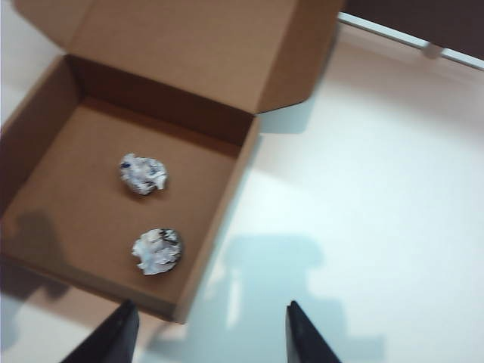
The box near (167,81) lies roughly 27 centimeters from the fingertips.
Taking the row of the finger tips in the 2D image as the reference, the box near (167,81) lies above it.
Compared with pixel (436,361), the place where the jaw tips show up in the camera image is higher.
